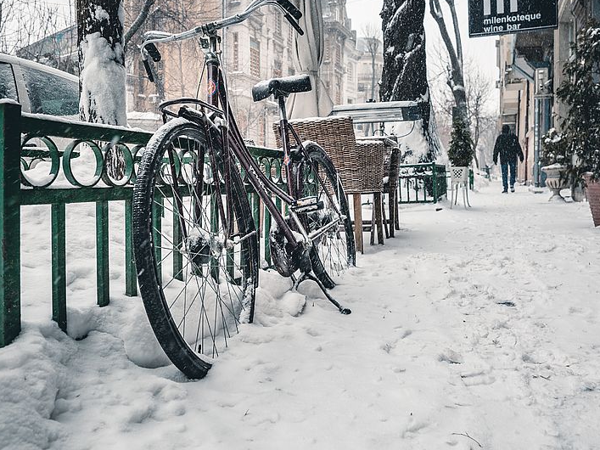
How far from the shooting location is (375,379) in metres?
1.97

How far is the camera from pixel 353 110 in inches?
292

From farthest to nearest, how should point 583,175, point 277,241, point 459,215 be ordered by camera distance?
point 459,215, point 583,175, point 277,241

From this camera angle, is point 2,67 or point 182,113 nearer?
point 182,113

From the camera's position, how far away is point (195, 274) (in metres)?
2.23

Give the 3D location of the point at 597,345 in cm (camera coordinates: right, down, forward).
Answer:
(130, 53, 229)

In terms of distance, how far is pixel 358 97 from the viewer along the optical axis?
6609 centimetres

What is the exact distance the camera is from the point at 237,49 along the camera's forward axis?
115 ft

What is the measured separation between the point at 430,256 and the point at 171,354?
10.1 feet

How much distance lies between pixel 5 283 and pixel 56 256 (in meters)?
0.27

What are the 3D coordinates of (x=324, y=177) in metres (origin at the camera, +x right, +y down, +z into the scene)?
(0.19, -0.36, 4.09)

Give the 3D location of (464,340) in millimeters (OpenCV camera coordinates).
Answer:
(756, 532, 2415)

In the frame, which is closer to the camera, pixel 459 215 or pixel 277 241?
pixel 277 241

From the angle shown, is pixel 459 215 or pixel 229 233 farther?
pixel 459 215

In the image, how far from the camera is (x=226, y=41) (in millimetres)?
34002

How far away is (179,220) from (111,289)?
0.53 meters

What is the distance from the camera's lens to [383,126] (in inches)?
339

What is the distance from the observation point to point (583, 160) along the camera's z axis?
611cm

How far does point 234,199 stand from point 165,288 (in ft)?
1.68

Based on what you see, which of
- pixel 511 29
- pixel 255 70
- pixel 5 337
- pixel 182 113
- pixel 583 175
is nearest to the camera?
pixel 5 337

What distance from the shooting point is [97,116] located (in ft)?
15.1

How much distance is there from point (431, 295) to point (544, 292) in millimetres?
688

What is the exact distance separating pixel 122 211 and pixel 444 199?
7.75 metres
